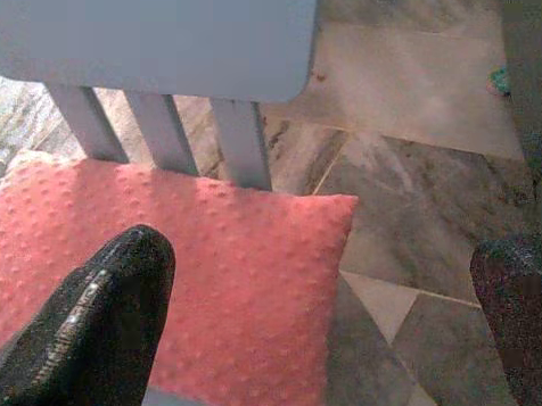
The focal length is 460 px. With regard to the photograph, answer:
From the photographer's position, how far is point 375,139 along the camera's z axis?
85.7cm

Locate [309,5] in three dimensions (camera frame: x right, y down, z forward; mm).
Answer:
(26, -130, 309)

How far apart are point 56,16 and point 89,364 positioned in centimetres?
38.1

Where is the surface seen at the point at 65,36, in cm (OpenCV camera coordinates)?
(-16.9, -13.6, 39.0)

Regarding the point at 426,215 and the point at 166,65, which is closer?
the point at 166,65

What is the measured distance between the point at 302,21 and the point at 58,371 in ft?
0.994

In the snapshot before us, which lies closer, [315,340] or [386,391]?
[315,340]

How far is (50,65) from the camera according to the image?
1.385 ft

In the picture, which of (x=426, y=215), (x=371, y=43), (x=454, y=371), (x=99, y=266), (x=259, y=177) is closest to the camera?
(x=99, y=266)

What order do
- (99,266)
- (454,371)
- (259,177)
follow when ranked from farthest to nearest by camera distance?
(454,371), (259,177), (99,266)

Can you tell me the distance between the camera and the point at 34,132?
3.228 feet

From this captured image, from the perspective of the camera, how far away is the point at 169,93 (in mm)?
413

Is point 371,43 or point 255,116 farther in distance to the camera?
point 371,43

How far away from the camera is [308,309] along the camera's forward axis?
385mm

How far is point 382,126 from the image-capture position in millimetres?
866

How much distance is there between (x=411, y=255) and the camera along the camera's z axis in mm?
751

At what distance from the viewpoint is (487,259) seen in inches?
3.69

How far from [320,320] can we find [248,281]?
0.227 feet

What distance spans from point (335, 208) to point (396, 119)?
50.0cm

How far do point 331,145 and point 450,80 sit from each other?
0.865 ft

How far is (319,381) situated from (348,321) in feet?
1.127

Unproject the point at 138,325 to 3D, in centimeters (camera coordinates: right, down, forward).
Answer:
(-2.3, 2.2, 8.2)

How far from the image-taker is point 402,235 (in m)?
0.769
